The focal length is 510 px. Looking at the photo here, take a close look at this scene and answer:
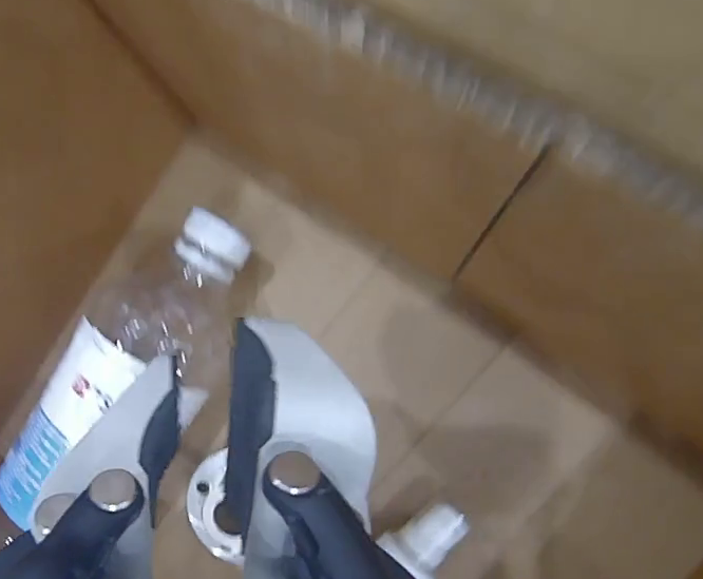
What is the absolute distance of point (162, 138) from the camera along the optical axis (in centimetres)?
24.2

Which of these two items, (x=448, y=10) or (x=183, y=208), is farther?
(x=183, y=208)

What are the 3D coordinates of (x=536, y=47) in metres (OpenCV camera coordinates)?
(0.023, -0.031, 0.076)

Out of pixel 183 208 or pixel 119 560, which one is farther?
pixel 183 208

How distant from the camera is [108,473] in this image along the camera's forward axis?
0.077 m

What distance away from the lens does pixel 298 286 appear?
241 millimetres

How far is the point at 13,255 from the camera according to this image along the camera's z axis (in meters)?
0.194

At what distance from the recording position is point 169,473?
0.779 ft

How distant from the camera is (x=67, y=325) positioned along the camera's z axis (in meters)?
0.252

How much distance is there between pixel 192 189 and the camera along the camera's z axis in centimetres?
25.2

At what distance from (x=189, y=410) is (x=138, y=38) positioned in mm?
142

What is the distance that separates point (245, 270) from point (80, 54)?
11.3cm

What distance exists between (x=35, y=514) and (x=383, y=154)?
107 millimetres

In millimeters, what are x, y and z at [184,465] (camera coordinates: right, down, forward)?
(-83, 88, 237)

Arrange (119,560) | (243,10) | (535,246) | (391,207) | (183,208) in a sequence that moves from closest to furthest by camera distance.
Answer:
(119,560), (243,10), (535,246), (391,207), (183,208)

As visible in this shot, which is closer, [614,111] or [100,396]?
[614,111]

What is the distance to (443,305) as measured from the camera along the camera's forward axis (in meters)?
0.233

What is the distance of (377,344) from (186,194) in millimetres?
120

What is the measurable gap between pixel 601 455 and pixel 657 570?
0.048 meters

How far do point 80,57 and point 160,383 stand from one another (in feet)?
0.453

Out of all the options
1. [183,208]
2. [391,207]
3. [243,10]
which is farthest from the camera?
[183,208]

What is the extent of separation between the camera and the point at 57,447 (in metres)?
0.179

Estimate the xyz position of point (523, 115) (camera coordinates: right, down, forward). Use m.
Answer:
(0.024, -0.025, 0.084)
